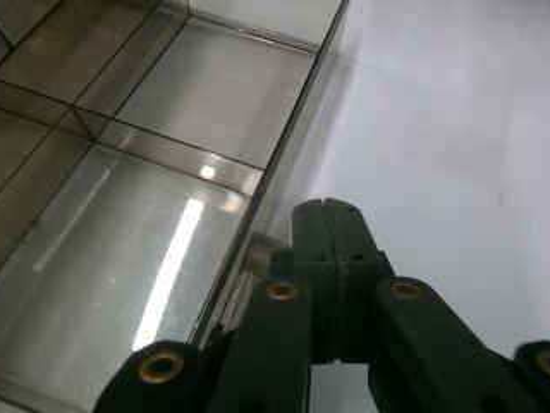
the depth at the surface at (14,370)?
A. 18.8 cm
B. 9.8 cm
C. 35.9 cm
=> B
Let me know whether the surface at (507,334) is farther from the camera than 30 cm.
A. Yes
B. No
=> B
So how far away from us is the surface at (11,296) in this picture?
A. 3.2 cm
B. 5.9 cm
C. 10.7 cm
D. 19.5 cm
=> C
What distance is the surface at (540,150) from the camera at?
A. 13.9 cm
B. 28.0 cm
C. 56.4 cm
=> A
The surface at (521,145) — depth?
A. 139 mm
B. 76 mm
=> A
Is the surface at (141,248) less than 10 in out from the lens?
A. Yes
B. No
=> A
